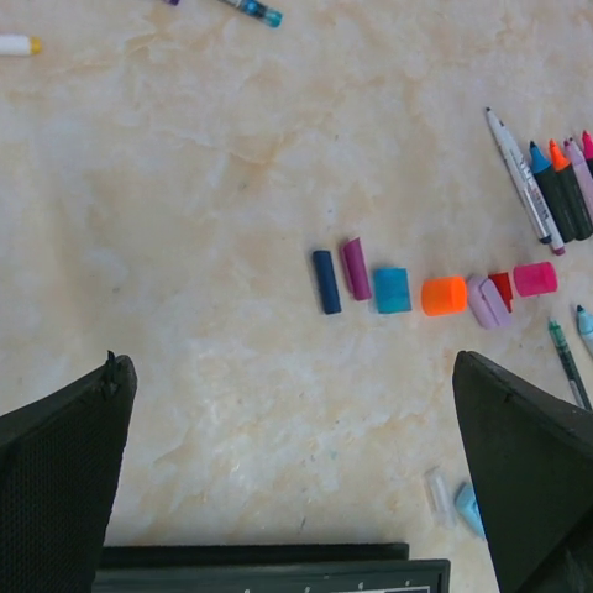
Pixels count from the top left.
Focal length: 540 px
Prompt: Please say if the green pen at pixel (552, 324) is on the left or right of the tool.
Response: right

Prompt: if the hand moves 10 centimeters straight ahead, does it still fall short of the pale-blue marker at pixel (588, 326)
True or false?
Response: true

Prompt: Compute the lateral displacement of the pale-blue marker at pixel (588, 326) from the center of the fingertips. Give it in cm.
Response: right: 26.9

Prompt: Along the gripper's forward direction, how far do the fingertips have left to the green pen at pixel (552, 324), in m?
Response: 0.208

